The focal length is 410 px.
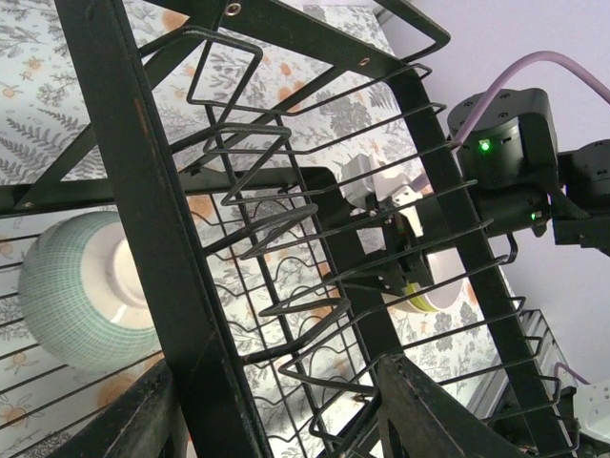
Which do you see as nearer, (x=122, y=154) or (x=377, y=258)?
(x=122, y=154)

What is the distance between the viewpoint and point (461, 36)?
833mm

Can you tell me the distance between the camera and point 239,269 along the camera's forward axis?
17.64 inches

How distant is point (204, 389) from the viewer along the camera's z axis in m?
0.083

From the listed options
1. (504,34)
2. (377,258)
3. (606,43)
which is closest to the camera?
(377,258)

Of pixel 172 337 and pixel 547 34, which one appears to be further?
pixel 547 34

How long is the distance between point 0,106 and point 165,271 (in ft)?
1.222

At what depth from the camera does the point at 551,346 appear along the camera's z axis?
922 mm

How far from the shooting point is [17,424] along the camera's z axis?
289 mm

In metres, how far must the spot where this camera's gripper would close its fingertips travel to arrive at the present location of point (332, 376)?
0.435

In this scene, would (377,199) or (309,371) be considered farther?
(309,371)

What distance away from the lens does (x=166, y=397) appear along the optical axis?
74 mm

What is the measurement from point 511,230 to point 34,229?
41.2 centimetres

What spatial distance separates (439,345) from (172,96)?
538mm

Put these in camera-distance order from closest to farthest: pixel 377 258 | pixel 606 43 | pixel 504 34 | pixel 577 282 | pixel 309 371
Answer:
pixel 377 258 < pixel 309 371 < pixel 606 43 < pixel 504 34 < pixel 577 282

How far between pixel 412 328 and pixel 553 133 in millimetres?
381

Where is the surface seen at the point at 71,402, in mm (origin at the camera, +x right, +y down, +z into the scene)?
(-187, 139, 316)

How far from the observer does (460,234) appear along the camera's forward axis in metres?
0.340

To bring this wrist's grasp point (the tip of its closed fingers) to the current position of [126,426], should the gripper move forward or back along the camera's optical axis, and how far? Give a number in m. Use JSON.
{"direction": "back", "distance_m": 0.035}

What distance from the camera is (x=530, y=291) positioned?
935 mm

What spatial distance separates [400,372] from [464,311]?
722 mm

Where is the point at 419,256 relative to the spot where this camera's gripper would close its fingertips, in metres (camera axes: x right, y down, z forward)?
(0.106, -0.010, 0.276)

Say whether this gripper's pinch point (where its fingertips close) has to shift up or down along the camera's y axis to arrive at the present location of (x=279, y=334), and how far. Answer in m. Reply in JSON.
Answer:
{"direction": "down", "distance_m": 0.086}

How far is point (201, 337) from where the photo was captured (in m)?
0.083

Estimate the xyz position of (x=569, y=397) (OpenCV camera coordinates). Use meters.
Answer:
(0.382, 0.244, 0.622)

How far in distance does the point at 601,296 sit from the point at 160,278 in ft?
3.266

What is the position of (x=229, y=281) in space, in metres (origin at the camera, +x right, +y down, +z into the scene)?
(-0.083, 0.058, 0.445)
